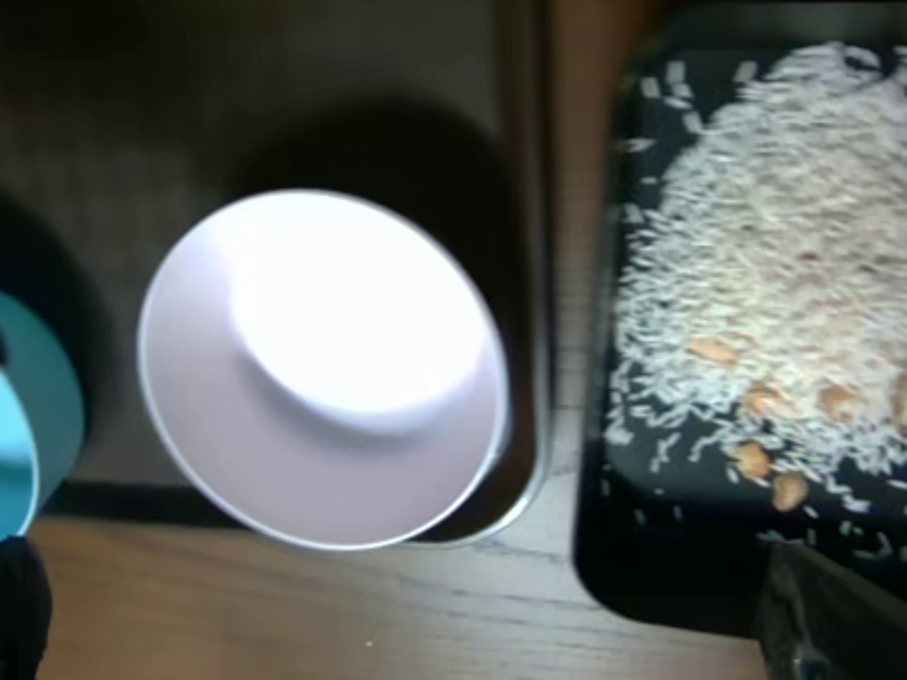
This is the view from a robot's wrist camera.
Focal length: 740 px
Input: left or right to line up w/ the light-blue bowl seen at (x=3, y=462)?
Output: left
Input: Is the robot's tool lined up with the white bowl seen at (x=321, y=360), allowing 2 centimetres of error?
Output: no
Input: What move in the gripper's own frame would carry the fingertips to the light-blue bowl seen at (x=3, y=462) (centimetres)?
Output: 18.1 centimetres to the left / 12.1 centimetres down / 21.0 centimetres forward
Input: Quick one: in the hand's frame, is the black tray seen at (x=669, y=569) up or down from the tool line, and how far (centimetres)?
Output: 11.2 centimetres down
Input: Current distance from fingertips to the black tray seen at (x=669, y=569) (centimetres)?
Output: about 19.8 centimetres
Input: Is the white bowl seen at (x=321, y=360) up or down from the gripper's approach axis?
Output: down
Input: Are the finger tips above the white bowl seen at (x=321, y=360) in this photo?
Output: no
